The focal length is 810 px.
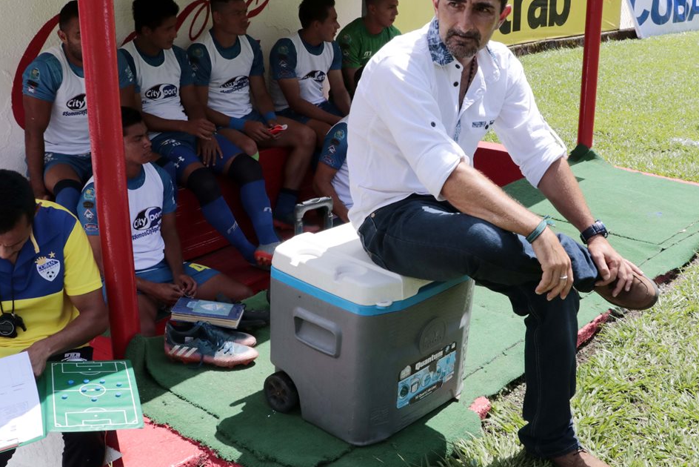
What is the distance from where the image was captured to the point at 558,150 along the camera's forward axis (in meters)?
2.86

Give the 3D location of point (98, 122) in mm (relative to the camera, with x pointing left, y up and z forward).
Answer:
(881, 389, 2896)

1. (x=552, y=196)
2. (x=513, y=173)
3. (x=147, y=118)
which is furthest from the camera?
(x=513, y=173)

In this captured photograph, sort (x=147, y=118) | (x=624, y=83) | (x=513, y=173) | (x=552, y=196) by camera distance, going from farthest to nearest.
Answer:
(x=624, y=83)
(x=513, y=173)
(x=147, y=118)
(x=552, y=196)

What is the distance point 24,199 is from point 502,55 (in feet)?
5.76

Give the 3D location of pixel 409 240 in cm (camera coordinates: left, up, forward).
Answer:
(-19, -2, 255)

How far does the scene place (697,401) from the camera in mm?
3112

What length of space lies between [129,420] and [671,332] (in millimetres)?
2405

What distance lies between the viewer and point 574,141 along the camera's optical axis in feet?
23.4

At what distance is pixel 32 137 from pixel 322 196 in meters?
1.72

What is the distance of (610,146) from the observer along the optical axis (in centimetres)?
689

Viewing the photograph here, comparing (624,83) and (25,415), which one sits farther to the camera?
(624,83)

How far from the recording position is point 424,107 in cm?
254

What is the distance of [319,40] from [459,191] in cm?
349

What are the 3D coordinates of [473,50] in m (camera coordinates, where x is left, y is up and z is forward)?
(-0.41, 0.60, 2.64)

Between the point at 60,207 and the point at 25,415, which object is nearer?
the point at 25,415

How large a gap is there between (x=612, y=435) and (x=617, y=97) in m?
6.90

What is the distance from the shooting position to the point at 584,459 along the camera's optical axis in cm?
269

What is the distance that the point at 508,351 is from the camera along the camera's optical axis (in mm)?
3498

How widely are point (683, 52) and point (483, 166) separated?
8.30 meters

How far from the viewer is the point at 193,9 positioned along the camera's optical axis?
5.34 m

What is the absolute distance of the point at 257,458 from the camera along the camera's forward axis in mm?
2751

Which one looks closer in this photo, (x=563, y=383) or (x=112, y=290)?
(x=563, y=383)
